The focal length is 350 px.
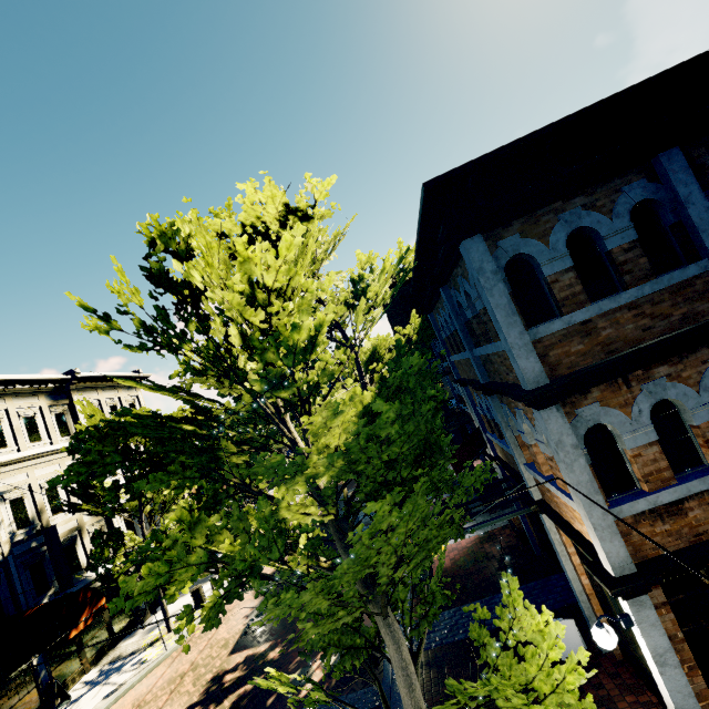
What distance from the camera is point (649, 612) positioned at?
16.1 ft

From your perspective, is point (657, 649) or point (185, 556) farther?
point (657, 649)

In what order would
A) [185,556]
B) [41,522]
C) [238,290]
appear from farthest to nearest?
[41,522] → [238,290] → [185,556]

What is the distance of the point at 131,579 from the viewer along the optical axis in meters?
3.13

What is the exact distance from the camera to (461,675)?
8484 mm

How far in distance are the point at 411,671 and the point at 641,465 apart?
4390 mm

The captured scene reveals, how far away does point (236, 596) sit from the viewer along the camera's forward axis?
379 cm

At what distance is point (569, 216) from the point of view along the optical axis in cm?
541

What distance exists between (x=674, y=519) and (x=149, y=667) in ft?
62.3

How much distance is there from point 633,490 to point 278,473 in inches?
206

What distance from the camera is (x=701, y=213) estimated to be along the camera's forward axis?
16.6 feet

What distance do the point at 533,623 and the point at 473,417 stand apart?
1161 cm

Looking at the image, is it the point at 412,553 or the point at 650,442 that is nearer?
the point at 412,553

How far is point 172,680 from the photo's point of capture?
13148 millimetres

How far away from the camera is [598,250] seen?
18.1ft

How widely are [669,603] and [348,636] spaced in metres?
4.75

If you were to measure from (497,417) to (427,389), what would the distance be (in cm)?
483

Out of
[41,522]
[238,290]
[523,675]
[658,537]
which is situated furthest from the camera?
[41,522]

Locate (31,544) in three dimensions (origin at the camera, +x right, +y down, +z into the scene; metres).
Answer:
(-14.48, 8.52, 15.90)

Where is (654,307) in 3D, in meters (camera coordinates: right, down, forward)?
(4.41, -0.69, 5.22)

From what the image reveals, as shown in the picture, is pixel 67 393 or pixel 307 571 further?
pixel 67 393

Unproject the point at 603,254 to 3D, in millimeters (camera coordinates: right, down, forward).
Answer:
(3848, -1551, 5484)

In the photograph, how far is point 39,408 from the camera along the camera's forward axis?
18734 millimetres
